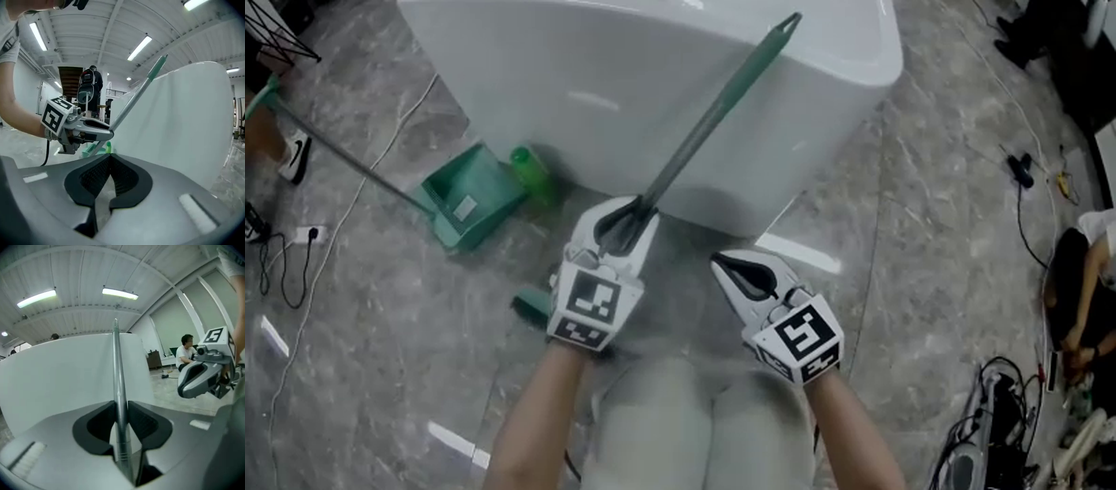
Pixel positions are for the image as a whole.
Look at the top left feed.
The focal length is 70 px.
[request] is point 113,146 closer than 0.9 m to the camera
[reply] yes
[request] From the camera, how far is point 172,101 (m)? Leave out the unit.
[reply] 0.194
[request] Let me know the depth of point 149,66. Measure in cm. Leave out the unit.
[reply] 269.8
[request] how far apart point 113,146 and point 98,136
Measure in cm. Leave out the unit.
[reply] 43.7
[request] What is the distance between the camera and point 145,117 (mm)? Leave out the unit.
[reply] 290
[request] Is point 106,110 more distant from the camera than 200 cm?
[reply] yes
